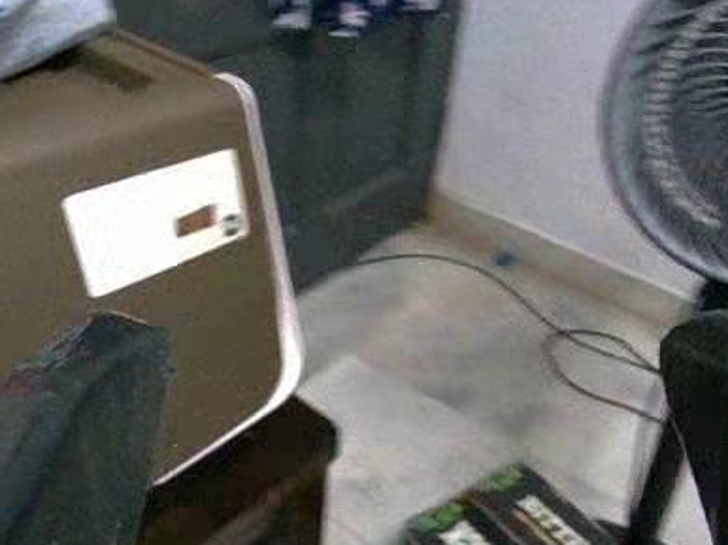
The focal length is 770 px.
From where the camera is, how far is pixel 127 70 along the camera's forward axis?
1.373ft

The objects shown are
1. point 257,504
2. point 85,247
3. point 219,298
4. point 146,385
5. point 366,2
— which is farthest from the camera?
point 366,2

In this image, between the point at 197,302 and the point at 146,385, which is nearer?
the point at 146,385

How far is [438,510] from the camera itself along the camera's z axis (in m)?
0.87

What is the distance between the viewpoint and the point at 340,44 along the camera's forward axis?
3.994 feet

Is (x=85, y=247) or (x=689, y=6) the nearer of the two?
(x=85, y=247)

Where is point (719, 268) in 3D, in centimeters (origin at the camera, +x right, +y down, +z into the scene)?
(26.3, -0.2, 56.9)

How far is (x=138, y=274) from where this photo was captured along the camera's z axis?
0.37m

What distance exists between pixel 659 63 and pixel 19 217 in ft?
1.47

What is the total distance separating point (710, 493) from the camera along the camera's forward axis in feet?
0.30

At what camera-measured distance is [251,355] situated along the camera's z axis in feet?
1.43

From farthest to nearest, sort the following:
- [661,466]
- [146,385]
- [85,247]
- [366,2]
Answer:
[366,2], [661,466], [85,247], [146,385]

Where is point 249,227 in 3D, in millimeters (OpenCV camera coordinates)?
(-62, -24, 413)

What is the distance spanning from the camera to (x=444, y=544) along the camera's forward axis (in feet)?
2.75

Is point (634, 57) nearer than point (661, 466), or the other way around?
point (634, 57)

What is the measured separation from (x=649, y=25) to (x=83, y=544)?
1.860 feet

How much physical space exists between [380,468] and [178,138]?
79.4cm

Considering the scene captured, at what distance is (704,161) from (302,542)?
1.424 ft

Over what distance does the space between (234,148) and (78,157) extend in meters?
0.09

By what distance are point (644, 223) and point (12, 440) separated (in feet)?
1.88

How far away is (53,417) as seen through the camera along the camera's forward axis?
0.07 meters

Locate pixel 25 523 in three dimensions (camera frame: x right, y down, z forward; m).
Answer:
(-0.027, 0.020, 0.061)

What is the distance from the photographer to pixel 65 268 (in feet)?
1.11
